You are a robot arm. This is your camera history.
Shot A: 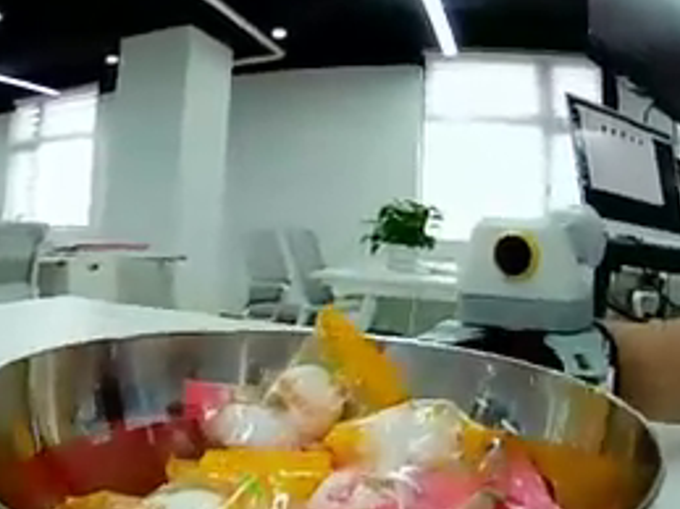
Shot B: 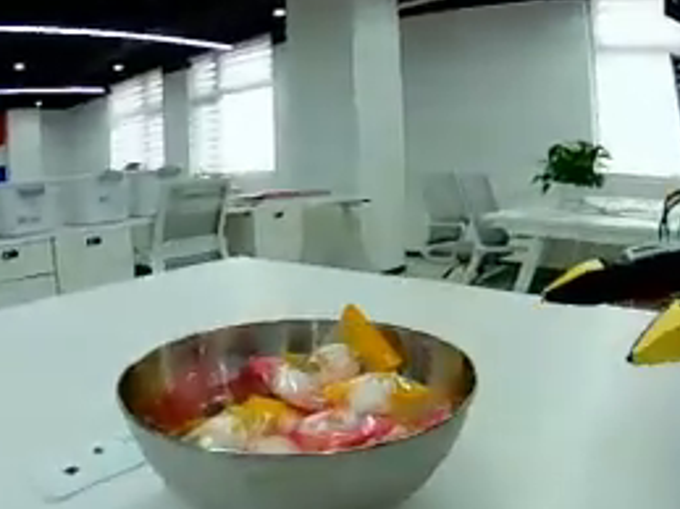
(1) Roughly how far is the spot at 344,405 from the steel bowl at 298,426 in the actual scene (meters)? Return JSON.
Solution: {"answer_m": 0.03}
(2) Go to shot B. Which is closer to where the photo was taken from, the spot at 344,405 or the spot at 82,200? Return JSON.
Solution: {"answer": "spot at 344,405"}
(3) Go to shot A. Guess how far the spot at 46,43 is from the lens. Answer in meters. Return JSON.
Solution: {"answer_m": 4.38}
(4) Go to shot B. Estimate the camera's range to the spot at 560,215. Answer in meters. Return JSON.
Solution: {"answer_m": 2.34}
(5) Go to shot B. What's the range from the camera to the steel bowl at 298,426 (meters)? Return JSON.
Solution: {"answer_m": 0.29}
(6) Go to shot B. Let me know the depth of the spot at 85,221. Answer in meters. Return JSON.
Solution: {"answer_m": 2.32}
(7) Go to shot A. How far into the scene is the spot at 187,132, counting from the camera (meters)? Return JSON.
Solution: {"answer_m": 4.08}
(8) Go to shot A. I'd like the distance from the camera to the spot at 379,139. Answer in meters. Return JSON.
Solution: {"answer_m": 4.95}
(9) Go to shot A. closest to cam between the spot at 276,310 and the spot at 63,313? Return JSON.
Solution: {"answer": "spot at 63,313"}
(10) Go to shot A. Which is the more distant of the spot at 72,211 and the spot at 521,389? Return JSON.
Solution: {"answer": "spot at 72,211"}
